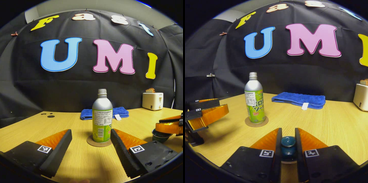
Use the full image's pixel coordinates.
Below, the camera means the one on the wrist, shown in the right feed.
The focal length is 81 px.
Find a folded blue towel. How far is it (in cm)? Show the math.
Position in the image: (300, 100)
Opposite edges: (271, 98), (325, 103)
Apparent size = √((325 - 271)² + (103 - 98)²) = 54 px
Actual size ≈ 38.3 cm
Distance from the camera = focal length × actual size / apparent size = 81 × 38.3 / 54 = 57.4 cm
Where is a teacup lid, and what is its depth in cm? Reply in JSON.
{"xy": [288, 142], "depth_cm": 9.3}
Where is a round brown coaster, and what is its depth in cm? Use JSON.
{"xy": [256, 125], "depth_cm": 26.8}
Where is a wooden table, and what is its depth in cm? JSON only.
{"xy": [340, 127], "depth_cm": 24.9}
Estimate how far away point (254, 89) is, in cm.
25.4
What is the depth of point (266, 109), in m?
0.441
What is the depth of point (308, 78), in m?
0.599
